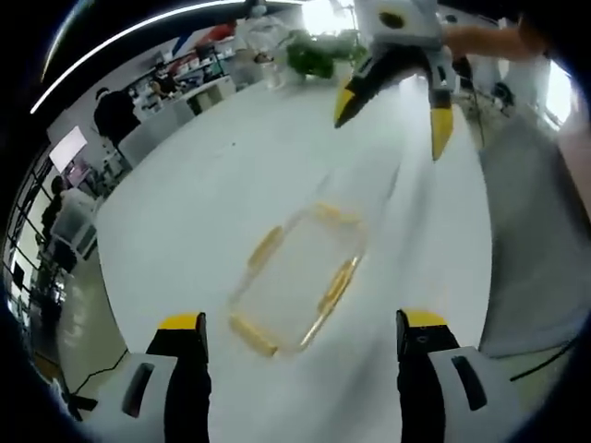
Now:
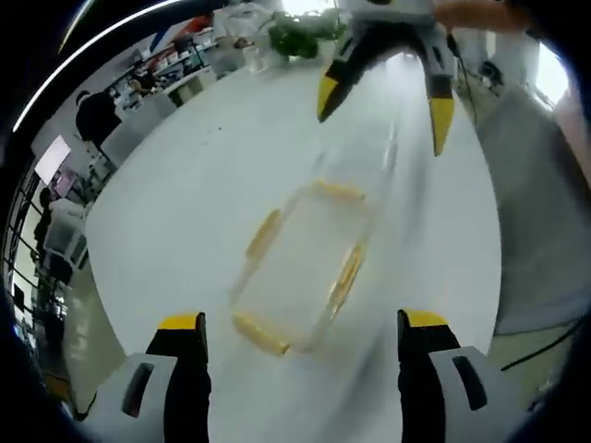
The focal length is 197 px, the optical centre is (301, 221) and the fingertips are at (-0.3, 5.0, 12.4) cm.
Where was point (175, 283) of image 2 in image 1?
[180, 284]
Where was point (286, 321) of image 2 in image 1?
[278, 326]
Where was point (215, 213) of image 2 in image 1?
[223, 223]
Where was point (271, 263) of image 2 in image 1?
[270, 272]
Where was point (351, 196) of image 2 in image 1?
[348, 219]
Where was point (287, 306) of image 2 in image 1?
[280, 313]
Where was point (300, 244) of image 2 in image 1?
[297, 258]
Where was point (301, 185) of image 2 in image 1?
[304, 206]
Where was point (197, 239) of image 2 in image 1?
[204, 245]
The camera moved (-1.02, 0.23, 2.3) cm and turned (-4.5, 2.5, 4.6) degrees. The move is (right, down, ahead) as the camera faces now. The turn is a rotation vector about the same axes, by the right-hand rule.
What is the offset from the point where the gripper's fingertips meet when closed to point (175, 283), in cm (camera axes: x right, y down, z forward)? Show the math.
In image 1: (180, 284)
Lens distortion: too large to triangulate
Estimated depth ≈ 21.9 cm
Right of the camera ≈ -17.2 cm
Down from the camera ≈ 8.5 cm
From the fingertips = (right, down, depth) − fingertips = (-17.2, 8.5, 21.9) − (-0.3, 5.0, 12.4) = (-16.9, 3.5, 9.5) cm
Would the fingertips close on that exact spot? no
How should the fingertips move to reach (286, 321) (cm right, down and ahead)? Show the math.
In image 1: (278, 326)
Lens distortion: too large to triangulate
Estimated depth ≈ 17.6 cm
Right of the camera ≈ -1.5 cm
Down from the camera ≈ 9.9 cm
From the fingertips = (right, down, depth) − fingertips = (-1.5, 9.9, 17.6) − (-0.3, 5.0, 12.4) = (-1.2, 4.9, 5.2) cm
Would the fingertips close on that exact spot? no
